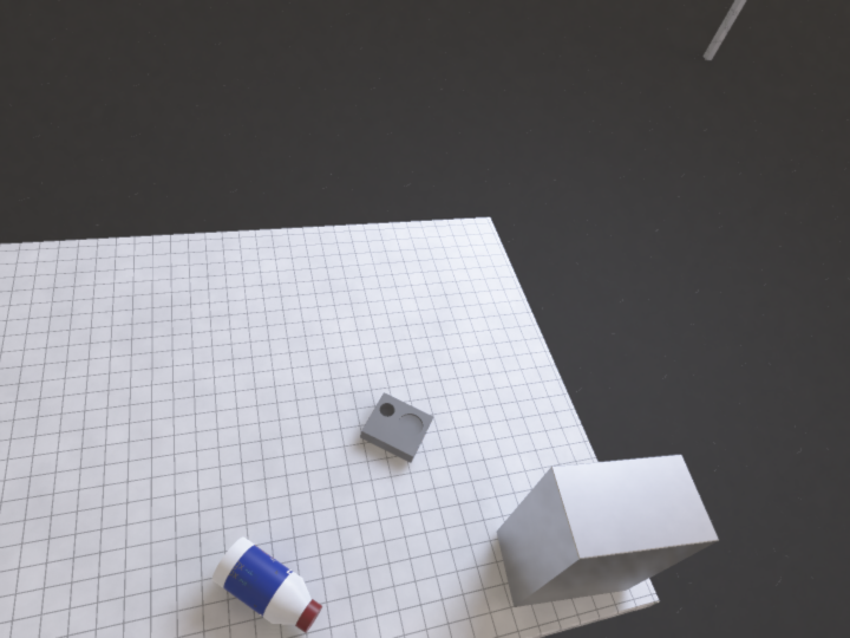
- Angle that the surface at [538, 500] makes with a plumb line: 0°
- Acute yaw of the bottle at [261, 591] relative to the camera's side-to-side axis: 30°
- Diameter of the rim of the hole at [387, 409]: 2 cm
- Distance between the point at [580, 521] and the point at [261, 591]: 33 cm
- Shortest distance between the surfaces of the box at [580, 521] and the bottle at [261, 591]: 22 cm
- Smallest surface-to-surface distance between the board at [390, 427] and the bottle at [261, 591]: 18 cm
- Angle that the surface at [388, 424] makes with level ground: 0°
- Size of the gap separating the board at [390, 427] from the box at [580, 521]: 14 cm
